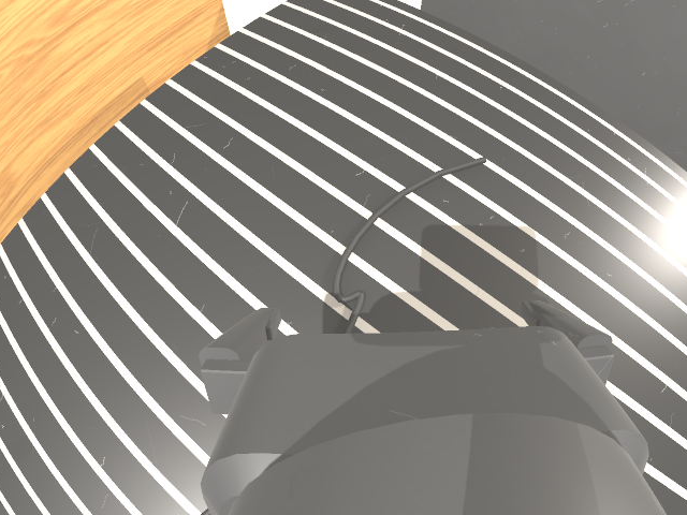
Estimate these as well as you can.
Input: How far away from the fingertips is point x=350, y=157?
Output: 15.3 cm
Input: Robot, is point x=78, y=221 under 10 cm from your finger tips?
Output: no
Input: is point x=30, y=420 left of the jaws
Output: yes
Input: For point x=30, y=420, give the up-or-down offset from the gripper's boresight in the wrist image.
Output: 9.1 cm down
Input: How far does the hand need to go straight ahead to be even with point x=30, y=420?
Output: 0.8 cm
